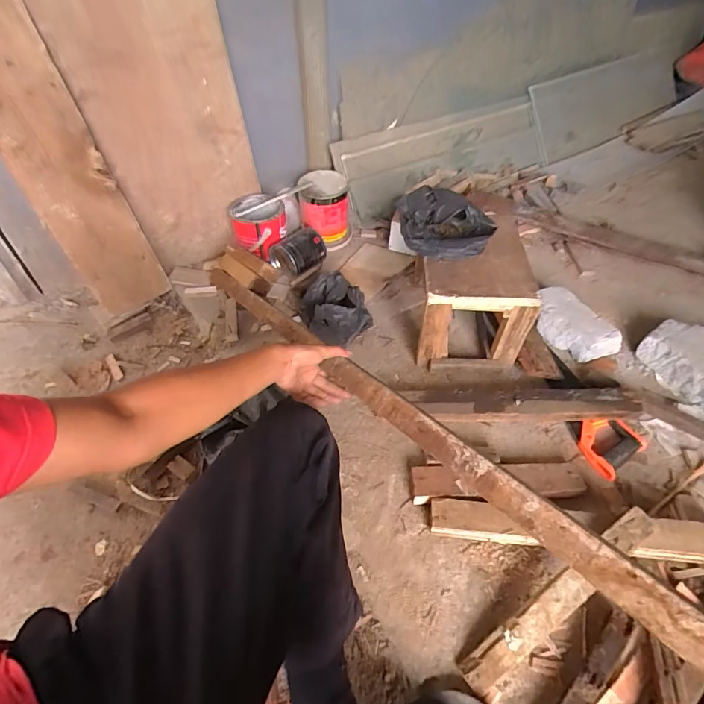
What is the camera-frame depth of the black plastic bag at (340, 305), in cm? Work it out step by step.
Edges: (310, 285), (360, 335)
Physical span across the view: about 16.8 cm
Span in pixels = sqrt((360 - 310)^2 + (335 - 285)^2) = 71 px
Focal length: about 430 px
Distance = focal length * physical span / span in pixels = 430 * 16.8 / 71 = 101.7 cm
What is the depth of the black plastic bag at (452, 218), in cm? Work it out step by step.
Edges: (399, 222), (495, 222)
Physical span across the view: about 21.4 cm
Span in pixels = 495 - 399 = 96 px
Distance = focal length * physical span / span in pixels = 430 * 21.4 / 96 = 95.9 cm
